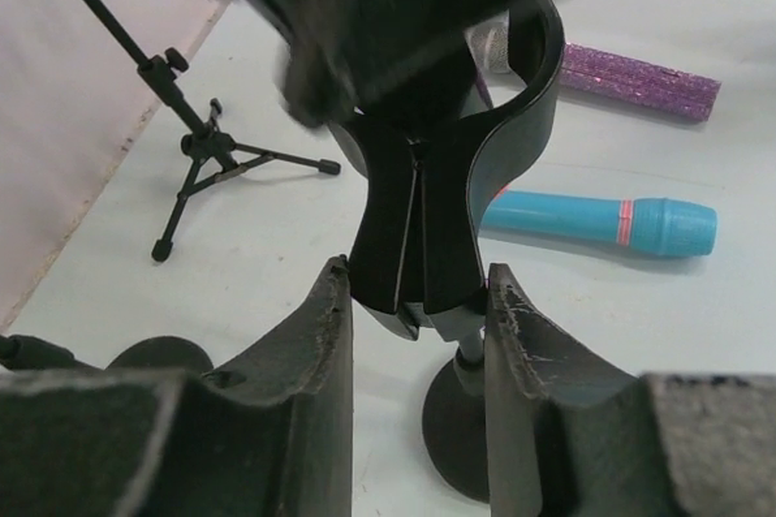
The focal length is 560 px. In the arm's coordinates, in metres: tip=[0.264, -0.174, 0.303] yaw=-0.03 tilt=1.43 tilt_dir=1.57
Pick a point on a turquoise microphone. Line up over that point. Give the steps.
Turquoise microphone: at (663, 227)
Where the gripper would land: (428, 276)
Gap right in the picture ≈ 0.121 m
Gap up in the picture ≈ 0.144 m
Picture right, in the arm's axes = (cos(yaw), sin(yaw)) = (cos(-0.03), sin(-0.03)) = (1.000, -0.030)
Picture up, in the arm's axes = (-sin(yaw), cos(yaw)) = (0.030, 1.000)
Move = gap right · picture right + gap up · picture up = 0.121 · (1.000, -0.030) + 0.144 · (0.030, 1.000) = (0.125, 0.140) m
Target = tip + move = (0.264, -0.174) + (0.125, 0.140) = (0.389, -0.034) m
Length of the move = √(0.125² + 0.140²) = 0.188 m
Lined up already (within 0.02 m)? 0.188 ≥ 0.02, so no
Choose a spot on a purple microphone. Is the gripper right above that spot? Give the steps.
Purple microphone: at (632, 81)
Where the gripper would land: (428, 276)
Gap right in the picture ≈ 0.129 m
Gap up in the picture ≈ 0.304 m
Picture right, in the arm's axes = (cos(yaw), sin(yaw)) = (cos(-0.03), sin(-0.03)) = (1.000, -0.030)
Picture up, in the arm's axes = (-sin(yaw), cos(yaw)) = (0.030, 1.000)
Move = gap right · picture right + gap up · picture up = 0.129 · (1.000, -0.030) + 0.304 · (0.030, 1.000) = (0.138, 0.300) m
Target = tip + move = (0.264, -0.174) + (0.138, 0.300) = (0.402, 0.126) m
Length of the move = √(0.138² + 0.300²) = 0.330 m
Lined up (within 0.02 m)? 0.330 ≥ 0.02, so no
